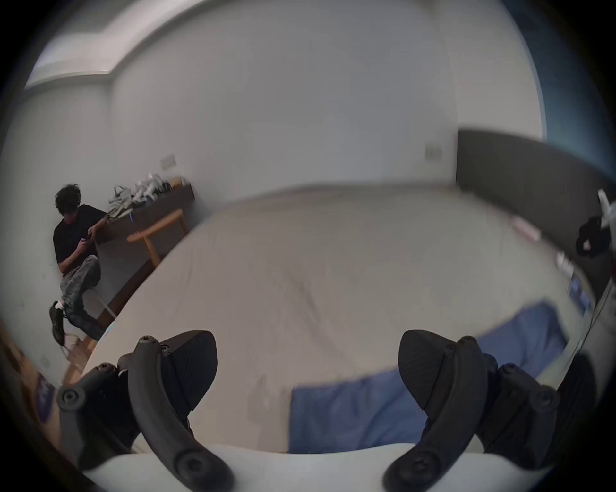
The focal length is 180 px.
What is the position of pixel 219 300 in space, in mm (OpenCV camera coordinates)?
(-249, 151, 462)

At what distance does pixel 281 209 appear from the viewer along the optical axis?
3.384 feet

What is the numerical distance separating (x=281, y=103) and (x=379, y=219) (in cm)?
102.6

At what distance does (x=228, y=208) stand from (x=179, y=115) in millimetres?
942

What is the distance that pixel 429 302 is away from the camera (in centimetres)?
36.6

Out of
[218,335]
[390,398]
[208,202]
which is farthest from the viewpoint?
[208,202]

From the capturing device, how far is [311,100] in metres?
0.986

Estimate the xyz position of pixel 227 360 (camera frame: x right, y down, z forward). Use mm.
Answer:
(-167, 235, 307)

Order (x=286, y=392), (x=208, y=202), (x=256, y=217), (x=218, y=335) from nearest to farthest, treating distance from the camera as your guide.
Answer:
(x=286, y=392), (x=218, y=335), (x=256, y=217), (x=208, y=202)

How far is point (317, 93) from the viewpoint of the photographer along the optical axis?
37.68 inches

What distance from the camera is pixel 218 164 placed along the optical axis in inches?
47.81

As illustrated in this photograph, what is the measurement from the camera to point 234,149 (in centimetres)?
116.0

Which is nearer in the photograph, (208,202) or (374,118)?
(374,118)

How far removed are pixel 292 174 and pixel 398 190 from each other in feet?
2.529

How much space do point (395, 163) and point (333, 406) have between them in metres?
1.472

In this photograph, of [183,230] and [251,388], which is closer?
[251,388]

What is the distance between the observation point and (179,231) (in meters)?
1.203

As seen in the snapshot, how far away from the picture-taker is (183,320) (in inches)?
15.69

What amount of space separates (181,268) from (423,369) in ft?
2.657

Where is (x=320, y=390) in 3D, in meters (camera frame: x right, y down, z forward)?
(0.021, 0.247, 0.248)

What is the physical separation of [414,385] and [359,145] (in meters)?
1.386

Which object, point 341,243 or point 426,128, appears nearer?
point 341,243

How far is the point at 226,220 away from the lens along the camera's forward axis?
1.016m
